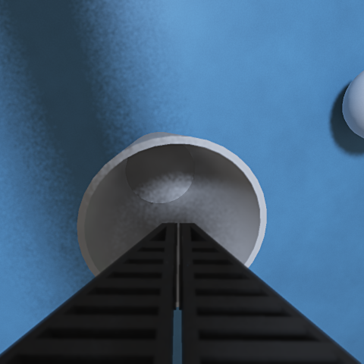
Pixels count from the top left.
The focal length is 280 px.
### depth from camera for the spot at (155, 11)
18.0 cm

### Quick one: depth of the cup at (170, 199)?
22.0 cm

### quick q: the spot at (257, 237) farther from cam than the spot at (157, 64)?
no

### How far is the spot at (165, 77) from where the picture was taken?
19.4 cm

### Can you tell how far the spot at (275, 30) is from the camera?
19.5 cm

